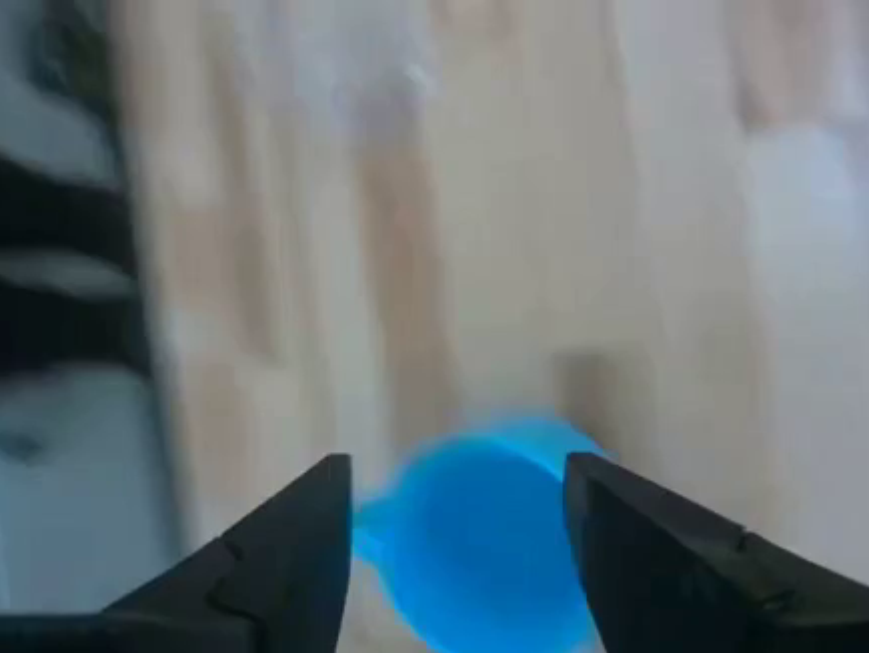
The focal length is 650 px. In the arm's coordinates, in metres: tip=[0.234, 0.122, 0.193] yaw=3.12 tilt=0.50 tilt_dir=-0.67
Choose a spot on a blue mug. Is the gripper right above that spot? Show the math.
Blue mug: pixel (485, 545)
Going straight down, the gripper lands at: (599, 375)
Offset right in the image: about -0.031 m
Offset up in the image: about -0.059 m
Image right, in the arm's axes = (cos(yaw), sin(yaw)) = (cos(3.12), sin(3.12)) = (-1.000, 0.022)
Image up, in the arm's axes = (-sin(yaw), cos(yaw)) = (-0.022, -1.000)
Move = offset right * image right + offset up * image up = -0.031 * (-1.000, 0.022) + (-0.059) * (-0.022, -1.000) = (0.032, 0.058) m
Target = tip + move = (0.234, 0.122) + (0.032, 0.058) = (0.266, 0.180) m
Length of the move = sqrt(0.032^2 + 0.058^2) = 0.066 m
Lined up (within 0.02 m)? 0.066 >= 0.02, so no
